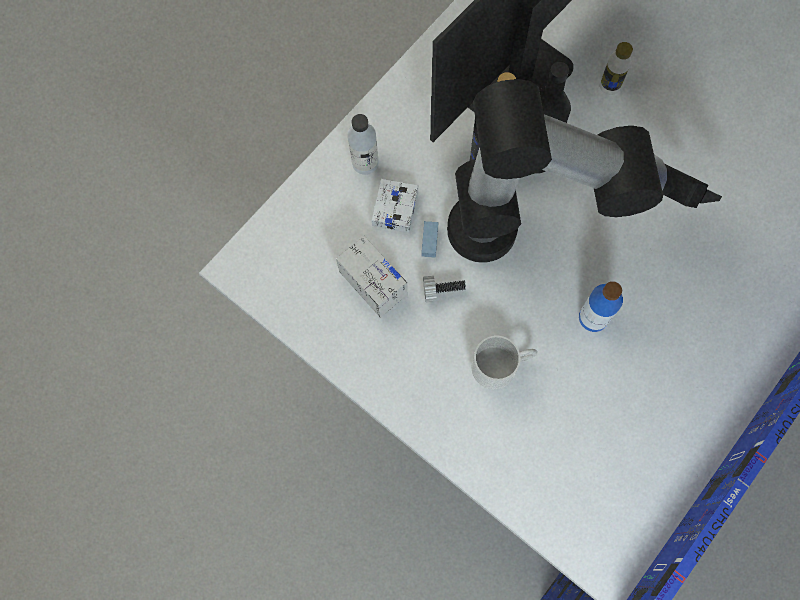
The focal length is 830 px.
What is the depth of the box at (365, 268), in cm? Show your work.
Real size ≈ 13.3 cm
Endpoints: (348, 249), (396, 303)
Size in pixels = √((396 − 348)² + (303 − 249)²) = 72 px
Depth = focal length × real size / size in pixels = 830 × 13.3 / 72 = 153.3 cm
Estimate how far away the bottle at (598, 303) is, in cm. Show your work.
Real size ≈ 5.2 cm
Endpoints: (589, 296), (614, 315)
Size in pixels = √((614 − 589)² + (315 − 296)²) = 31 px
Depth = focal length × real size / size in pixels = 830 × 5.2 / 31 = 139.2 cm
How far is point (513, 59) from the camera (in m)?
1.585
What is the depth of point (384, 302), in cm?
148.7
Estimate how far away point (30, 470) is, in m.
2.342
